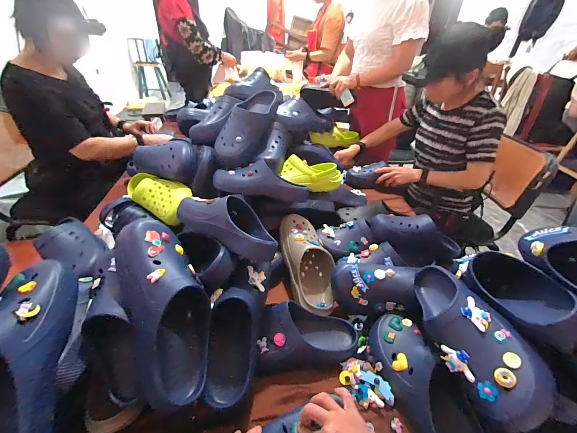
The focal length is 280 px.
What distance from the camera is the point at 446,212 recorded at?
1.147 m

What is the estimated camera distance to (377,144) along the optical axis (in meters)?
1.381

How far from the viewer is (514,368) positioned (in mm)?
401

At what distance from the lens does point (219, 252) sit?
1.739ft

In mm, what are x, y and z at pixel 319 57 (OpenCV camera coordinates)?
(225, -1171, 2057)

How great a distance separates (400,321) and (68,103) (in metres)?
1.602

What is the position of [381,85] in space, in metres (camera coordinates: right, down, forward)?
(0.445, -0.630, 1.336)

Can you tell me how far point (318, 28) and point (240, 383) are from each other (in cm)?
222.5

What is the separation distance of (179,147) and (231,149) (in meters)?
0.153

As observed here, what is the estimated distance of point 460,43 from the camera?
915 millimetres

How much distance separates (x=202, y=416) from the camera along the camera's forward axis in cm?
50.0

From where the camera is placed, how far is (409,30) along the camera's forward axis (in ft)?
3.761

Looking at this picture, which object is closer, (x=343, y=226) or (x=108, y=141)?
(x=343, y=226)

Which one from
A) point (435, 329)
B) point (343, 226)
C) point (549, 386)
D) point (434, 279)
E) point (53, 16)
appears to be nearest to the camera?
point (549, 386)

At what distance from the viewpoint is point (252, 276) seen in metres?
0.552

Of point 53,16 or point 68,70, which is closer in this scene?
point 53,16

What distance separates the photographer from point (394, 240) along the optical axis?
78.9cm

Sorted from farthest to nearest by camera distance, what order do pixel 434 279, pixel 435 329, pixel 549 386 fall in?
pixel 434 279
pixel 435 329
pixel 549 386

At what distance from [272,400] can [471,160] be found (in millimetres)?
1044

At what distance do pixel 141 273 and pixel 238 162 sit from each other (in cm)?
48.6

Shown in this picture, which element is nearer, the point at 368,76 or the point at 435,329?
the point at 435,329

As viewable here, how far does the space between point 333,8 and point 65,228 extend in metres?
2.038

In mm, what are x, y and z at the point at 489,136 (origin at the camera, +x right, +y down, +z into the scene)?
(725, -290, 1004)
